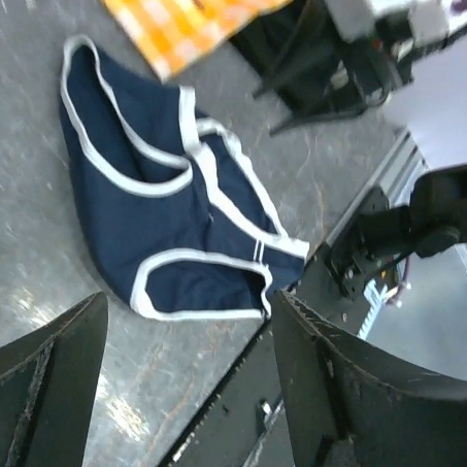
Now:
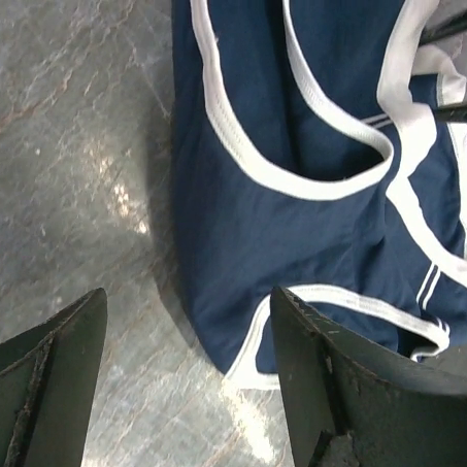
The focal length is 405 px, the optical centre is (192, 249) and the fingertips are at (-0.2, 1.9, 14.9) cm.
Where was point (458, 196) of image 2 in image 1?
[258, 199]
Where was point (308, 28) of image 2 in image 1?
[134, 118]
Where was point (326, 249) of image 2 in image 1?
[177, 231]
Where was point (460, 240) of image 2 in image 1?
[270, 225]
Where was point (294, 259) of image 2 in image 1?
[159, 237]
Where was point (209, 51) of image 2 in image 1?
[80, 128]
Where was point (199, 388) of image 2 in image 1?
[118, 322]
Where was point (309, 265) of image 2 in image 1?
[170, 239]
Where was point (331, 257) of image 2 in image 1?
[181, 233]
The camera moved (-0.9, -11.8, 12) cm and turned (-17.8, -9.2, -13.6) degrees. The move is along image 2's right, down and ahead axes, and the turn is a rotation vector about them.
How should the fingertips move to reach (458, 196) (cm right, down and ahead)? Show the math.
Same point in image 1: (258, 199)
Lens distortion: small
Without the rotation = (258, 199) rotated by (17.8, 9.2, 13.6) degrees = (364, 86)
Shift in y = 86 - 196 = -110 px
Pixels from centre = 86 - 249 = -163 px
Depth = (focal length · move down - pixels from centre · move ahead) / shift = (405 · (-11.8) - (-163) · 12) / (-110) = (-4779 - (-1956)) / (-110) = -2823 / (-110) = 25.7 cm
Right of the camera ≈ 17.1 cm
Down from the camera ≈ -3.4 cm
Offset = (right, down, depth) - fingertips = (17.1, -3.4, 25.7) - (-0.2, 1.9, 14.9) = (17.3, -5.3, 10.8) cm
Is that point where the fingertips would close? no
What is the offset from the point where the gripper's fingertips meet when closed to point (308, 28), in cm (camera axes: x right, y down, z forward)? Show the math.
Same point in image 1: (134, 118)
Lens distortion: small
Without the rotation = (134, 118) rotated by (17.8, 9.2, 13.6) degrees = (250, -44)
Shift in y = -44 - 28 = -72 px
Pixels from centre = -44 - 249 = -293 px
Depth = (focal length · move down - pixels from centre · move ahead) / shift = (405 · (-11.8) - (-293) · 12) / (-72) = (-4779 - (-3516)) / (-72) = -1263 / (-72) = 17.5 cm
Right of the camera ≈ 5.1 cm
Down from the camera ≈ -9.7 cm
Offset = (right, down, depth) - fingertips = (5.1, -9.7, 17.5) - (-0.2, 1.9, 14.9) = (5.3, -11.6, 2.6) cm
Is that point where the fingertips would close? no
